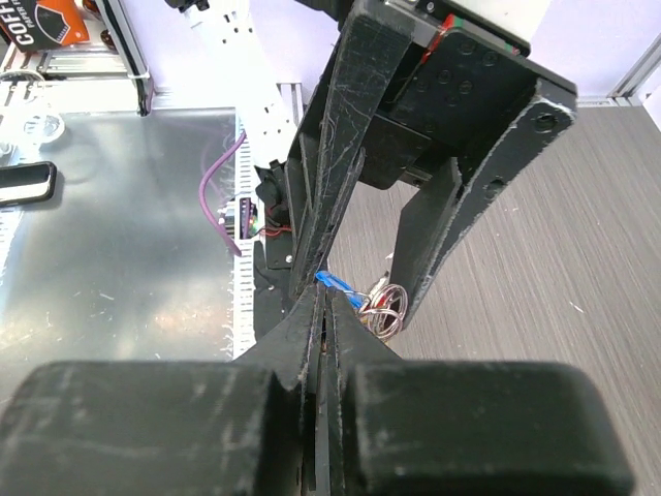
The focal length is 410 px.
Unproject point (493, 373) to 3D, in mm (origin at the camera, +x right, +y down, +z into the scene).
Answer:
(14, 11, 34)

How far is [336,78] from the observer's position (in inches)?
5.86

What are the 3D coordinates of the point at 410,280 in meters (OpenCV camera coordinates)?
(0.036, 0.015, 0.186)

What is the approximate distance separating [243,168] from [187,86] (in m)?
0.222

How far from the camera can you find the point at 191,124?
744mm

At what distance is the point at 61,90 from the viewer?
0.764m

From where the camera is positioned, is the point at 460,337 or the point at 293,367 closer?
the point at 293,367

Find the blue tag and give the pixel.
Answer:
(336, 282)

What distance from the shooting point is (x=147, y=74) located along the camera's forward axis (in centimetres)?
72.3

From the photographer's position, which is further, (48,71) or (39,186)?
(48,71)

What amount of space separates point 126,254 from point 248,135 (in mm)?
273

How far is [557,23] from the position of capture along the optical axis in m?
0.734

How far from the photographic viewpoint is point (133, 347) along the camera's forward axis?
54.2 centimetres

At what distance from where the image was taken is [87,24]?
0.823 m

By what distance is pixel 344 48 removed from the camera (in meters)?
0.142

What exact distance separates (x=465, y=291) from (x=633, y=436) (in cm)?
27.8

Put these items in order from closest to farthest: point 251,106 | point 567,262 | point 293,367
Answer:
point 293,367, point 251,106, point 567,262

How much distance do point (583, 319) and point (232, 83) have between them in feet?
1.934
